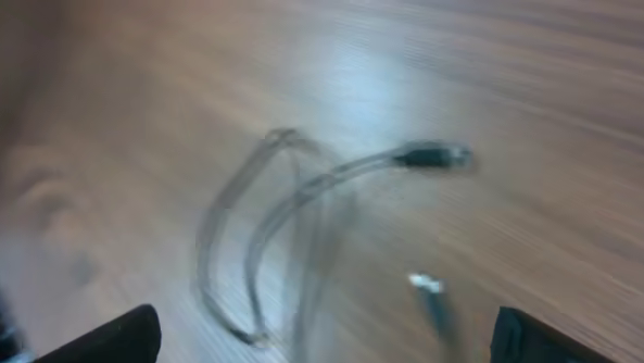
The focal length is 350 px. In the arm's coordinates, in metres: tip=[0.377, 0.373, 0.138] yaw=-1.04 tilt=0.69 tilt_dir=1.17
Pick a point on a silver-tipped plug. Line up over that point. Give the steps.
Silver-tipped plug: at (428, 285)
Spot straight below the gripper: (431, 272)
Gap right in the picture: about -0.003 m
Gap up in the picture: about -0.009 m
Picture right, in the arm's axes = (cos(yaw), sin(yaw)) = (cos(-1.04), sin(-1.04)) = (0.506, -0.862)
Picture up, in the arm's axes = (-sin(yaw), cos(yaw)) = (0.862, 0.506)
Move = gap right * picture right + gap up * picture up = -0.003 * (0.506, -0.862) + (-0.009) * (0.862, 0.506) = (-0.009, -0.002) m
Target = tip + move = (0.377, 0.373) + (-0.009, -0.002) = (0.368, 0.371) m
Distance to move = sqrt((-0.009)^2 + (-0.002)^2) = 0.009 m
Lined up before the move (within 0.02 m)? 0.009 < 0.02, so yes
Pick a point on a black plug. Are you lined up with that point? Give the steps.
Black plug: at (432, 158)
Spot straight below the gripper: (431, 272)
Gap right in the picture: about 0.002 m
Gap up in the picture: about 0.073 m
Picture right, in the arm's axes = (cos(yaw), sin(yaw)) = (cos(-1.04), sin(-1.04)) = (0.506, -0.862)
Picture up, in the arm's axes = (-sin(yaw), cos(yaw)) = (0.862, 0.506)
Move = gap right * picture right + gap up * picture up = 0.002 * (0.506, -0.862) + 0.073 * (0.862, 0.506) = (0.064, 0.035) m
Target = tip + move = (0.377, 0.373) + (0.064, 0.035) = (0.441, 0.408) m
Distance to move = sqrt(0.064^2 + 0.035^2) = 0.073 m
Lined up (within 0.02 m)? 0.073 >= 0.02, so no
